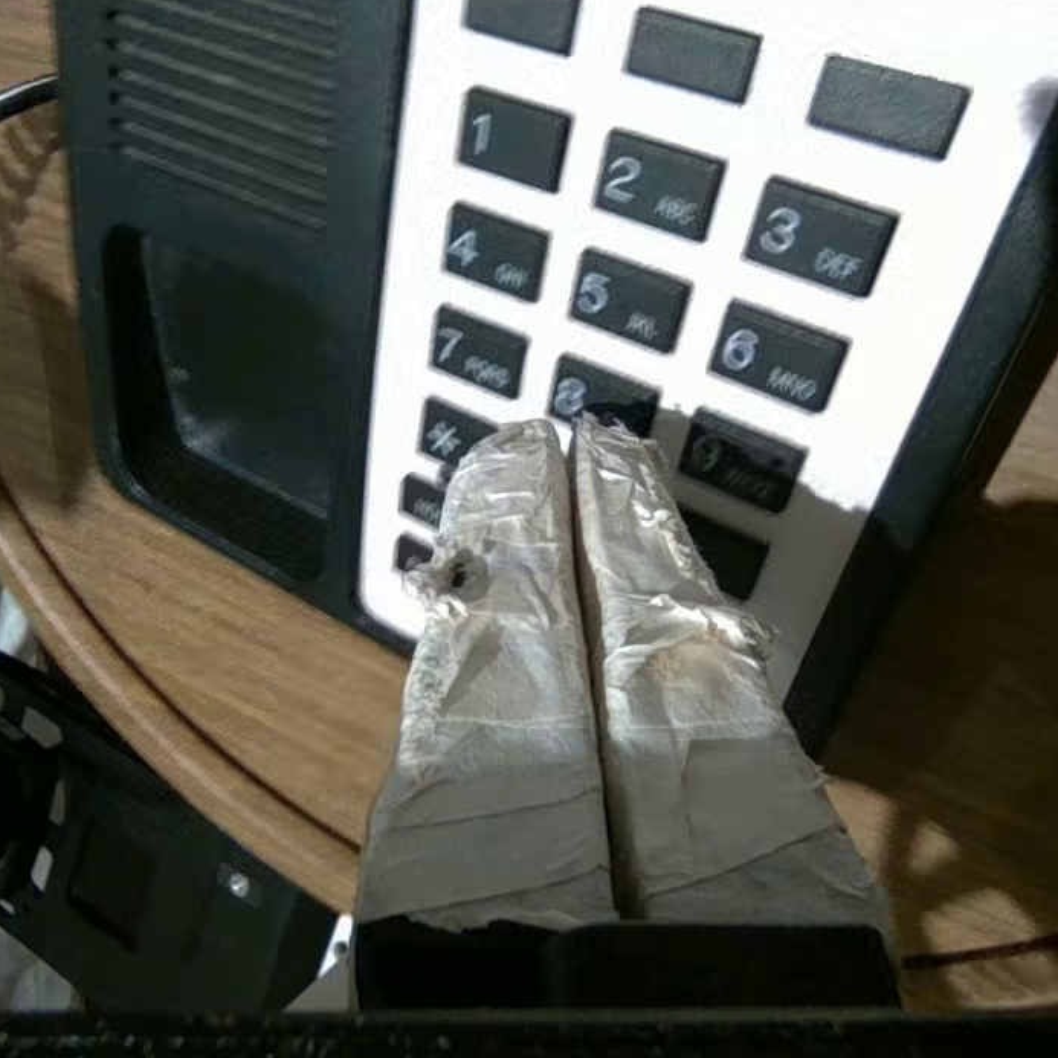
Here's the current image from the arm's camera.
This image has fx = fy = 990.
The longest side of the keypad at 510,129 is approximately 1.4 centimetres.
